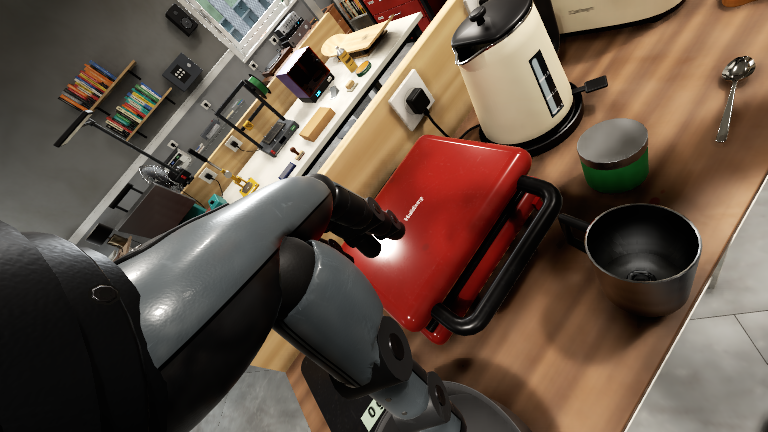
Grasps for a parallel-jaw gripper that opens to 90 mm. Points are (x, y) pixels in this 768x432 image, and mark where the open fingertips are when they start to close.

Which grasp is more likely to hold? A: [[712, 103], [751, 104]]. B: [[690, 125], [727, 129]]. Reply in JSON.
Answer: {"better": "A", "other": "slips"}

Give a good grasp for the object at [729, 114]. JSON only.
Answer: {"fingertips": [[713, 107], [747, 104]]}

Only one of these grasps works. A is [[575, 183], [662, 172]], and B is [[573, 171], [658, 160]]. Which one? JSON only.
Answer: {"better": "B", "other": "slips"}

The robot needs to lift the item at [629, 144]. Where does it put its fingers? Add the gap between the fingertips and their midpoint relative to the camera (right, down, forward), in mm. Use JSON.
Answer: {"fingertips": [[573, 162], [658, 146]], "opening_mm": 90, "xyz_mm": [309, -82, 400]}

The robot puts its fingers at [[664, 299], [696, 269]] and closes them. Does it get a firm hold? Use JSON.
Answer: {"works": false, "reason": "too_narrow"}

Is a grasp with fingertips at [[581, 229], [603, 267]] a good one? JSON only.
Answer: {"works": false, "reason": "finger_hits_object"}

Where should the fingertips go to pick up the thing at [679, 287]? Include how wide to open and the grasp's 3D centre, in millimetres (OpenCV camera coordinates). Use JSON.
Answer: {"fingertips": [[657, 271], [707, 298]], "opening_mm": 38, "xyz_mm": [269, 62, 269]}

